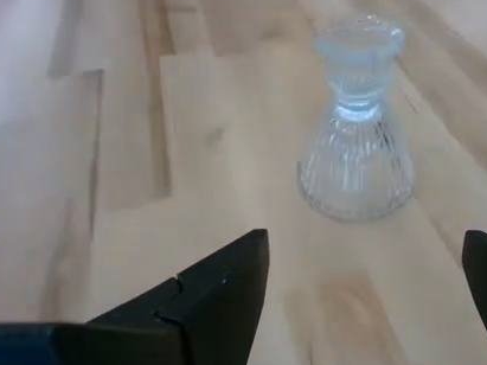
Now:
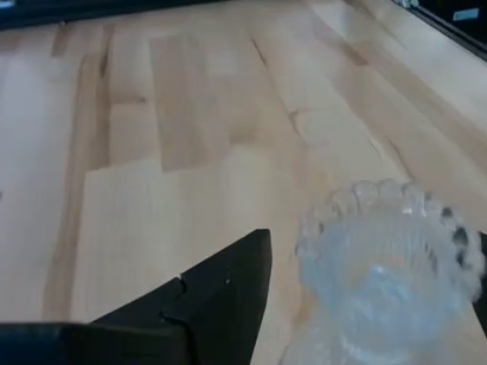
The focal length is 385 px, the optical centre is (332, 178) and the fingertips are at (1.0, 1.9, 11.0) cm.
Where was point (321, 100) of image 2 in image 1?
[333, 9]
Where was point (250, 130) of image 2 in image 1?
[277, 30]
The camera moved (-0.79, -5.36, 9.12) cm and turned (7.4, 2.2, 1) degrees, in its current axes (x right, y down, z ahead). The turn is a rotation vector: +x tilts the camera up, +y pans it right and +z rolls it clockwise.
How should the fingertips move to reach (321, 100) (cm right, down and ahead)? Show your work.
Match in image 1: (333, 9)
Lens distortion: small
Corrected for the turn = (333, 9) rotated by (-7.4, -2.2, -1) degrees = (316, 65)
Parallax in y = 65 - 100 = -35 px
Pixels from centre = 65 - 178 = -113 px
Depth = (focal length × move down - pixels from centre × move ahead) / parallax = (385 × (-5.36) - (-113) × 9.12) / (-35) = (-2063.6 - (-1030.56)) / (-35) = -1033.04 / (-35) = 29.5 cm
Right of the camera = (x - centre x) × depth / focal length = (321 - 332) × 29.5 / 385 = -0.8 cm
Down from the camera = (y - centre y) × depth / focal length = (100 - 178) × 29.5 / 385 = -6.0 cm
From the fingertips = (right, down, depth) - fingertips = (-0.8, -6.0, 29.5) - (1.0, 1.9, 11.0) = (-1.8, -7.9, 18.5) cm
Between the fingers? no
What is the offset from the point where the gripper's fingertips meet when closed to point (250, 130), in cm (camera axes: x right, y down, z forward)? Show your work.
Match in image 1: (277, 30)
Lens distortion: small
Corrected for the turn = (277, 30) rotated by (-7.4, -2.2, -1) degrees = (262, 85)
Parallax in y = 85 - 130 = -45 px
Pixels from centre = 85 - 178 = -93 px
Depth = (focal length × move down - pixels from centre × move ahead) / parallax = (385 × (-5.36) - (-93) × 9.12) / (-45) = (-2063.6 - (-848.16)) / (-45) = -1215.44 / (-45) = 27.0 cm
Right of the camera = (x - centre x) × depth / focal length = (250 - 332) × 27.0 / 385 = -5.8 cm
Down from the camera = (y - centre y) × depth / focal length = (130 - 178) × 27.0 / 385 = -3.4 cm
From the fingertips = (right, down, depth) - fingertips = (-5.8, -3.4, 27.0) - (1.0, 1.9, 11.0) = (-6.8, -5.3, 16.0) cm
Between the fingers? no
